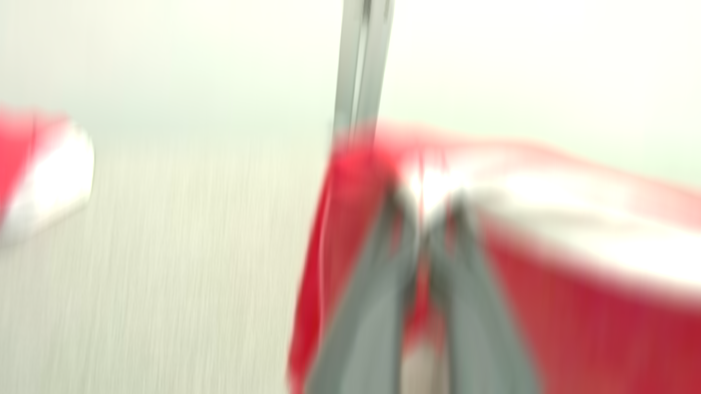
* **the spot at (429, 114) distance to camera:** 82.5 centimeters
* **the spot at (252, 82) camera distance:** 74.0 centimeters
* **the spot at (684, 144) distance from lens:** 100.2 centimeters
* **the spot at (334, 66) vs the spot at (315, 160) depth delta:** 28.8 centimeters
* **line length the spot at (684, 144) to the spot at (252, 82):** 101.1 centimeters
